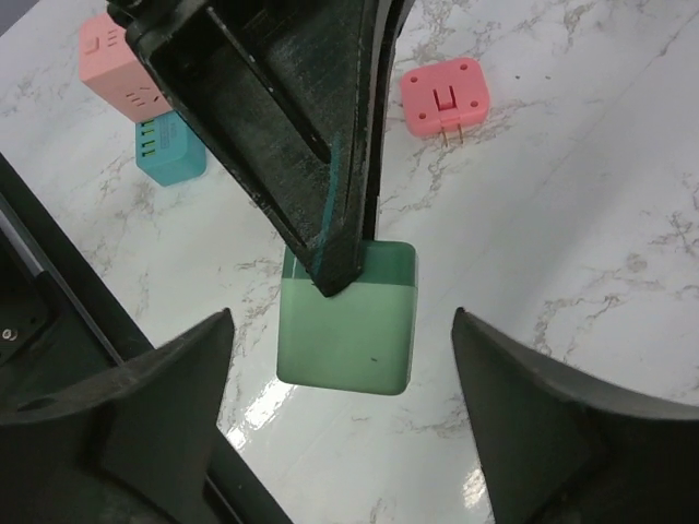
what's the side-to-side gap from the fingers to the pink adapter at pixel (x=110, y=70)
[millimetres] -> left 172
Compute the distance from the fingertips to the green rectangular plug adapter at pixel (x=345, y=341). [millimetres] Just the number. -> 26
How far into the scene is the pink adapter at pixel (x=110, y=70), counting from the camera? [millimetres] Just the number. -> 314
